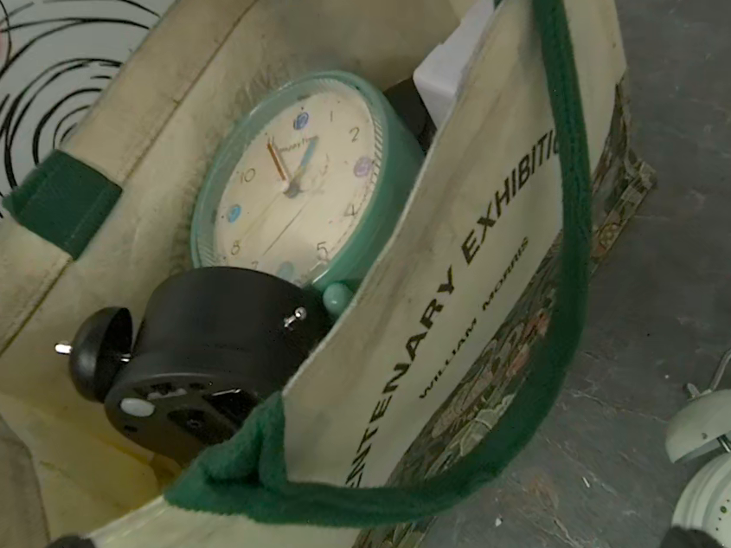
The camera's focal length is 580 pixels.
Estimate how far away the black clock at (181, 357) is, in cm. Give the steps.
Real span ≈ 8.4 cm
Opposite edges: (111, 424), (267, 275)
Apparent span = √((267 − 111)² + (424 − 275)²) = 216 px
Distance from the camera = focal length × real span / apparent span = 580 × 8.4 / 216 = 22.6 cm
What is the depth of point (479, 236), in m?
0.213
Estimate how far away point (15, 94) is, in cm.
57.3
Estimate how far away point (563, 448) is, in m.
0.331
